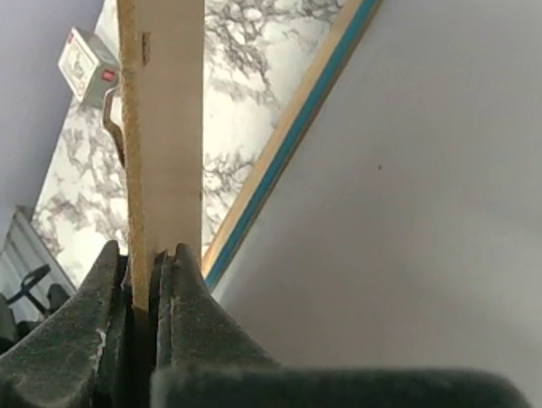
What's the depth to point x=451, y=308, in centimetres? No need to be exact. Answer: 36 centimetres
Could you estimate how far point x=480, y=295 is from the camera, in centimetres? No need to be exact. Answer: 35 centimetres
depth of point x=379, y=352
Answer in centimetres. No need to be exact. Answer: 38 centimetres
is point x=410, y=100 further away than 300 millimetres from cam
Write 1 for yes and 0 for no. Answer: 1
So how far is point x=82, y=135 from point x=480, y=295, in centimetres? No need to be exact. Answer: 54 centimetres
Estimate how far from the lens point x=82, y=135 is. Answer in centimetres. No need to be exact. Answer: 75 centimetres
